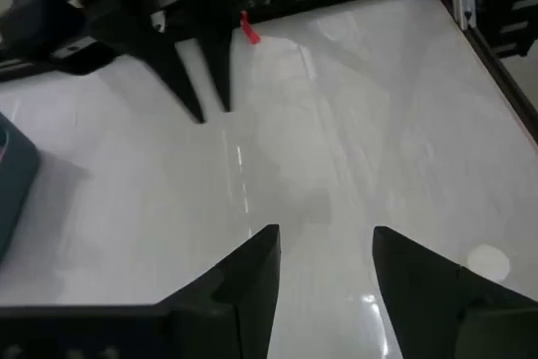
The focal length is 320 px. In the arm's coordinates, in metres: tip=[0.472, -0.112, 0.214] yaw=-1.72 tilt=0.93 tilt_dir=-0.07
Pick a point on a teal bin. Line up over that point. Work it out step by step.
Teal bin: at (4, 182)
Going straight down, the gripper lands at: (337, 330)
Offset right in the picture: about -0.343 m
Offset up in the picture: about 0.144 m
Picture right, in the arm's axes = (cos(yaw), sin(yaw)) = (cos(-1.72), sin(-1.72)) = (-0.149, -0.989)
Picture up, in the arm's axes = (-sin(yaw), cos(yaw)) = (0.989, -0.149)
Move = offset right * picture right + offset up * picture up = -0.343 * (-0.149, -0.989) + 0.144 * (0.989, -0.149) = (0.194, 0.318) m
New position = tip + move = (0.472, -0.112) + (0.194, 0.318) = (0.666, 0.206) m
Length of the move = sqrt(0.194^2 + 0.318^2) = 0.373 m
Lined up before moving (within 0.02 m)? 0.373 >= 0.02, so no
